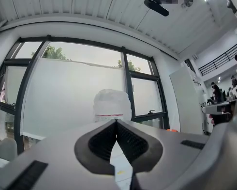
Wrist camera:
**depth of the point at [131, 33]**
~45.9 inches

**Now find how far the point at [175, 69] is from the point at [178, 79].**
~29.5 inches

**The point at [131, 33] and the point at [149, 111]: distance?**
~61.8 inches

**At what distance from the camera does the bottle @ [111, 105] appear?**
~17.0 inches

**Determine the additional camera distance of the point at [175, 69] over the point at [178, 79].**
~19.0 inches

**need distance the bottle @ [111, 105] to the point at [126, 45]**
~58.7 inches

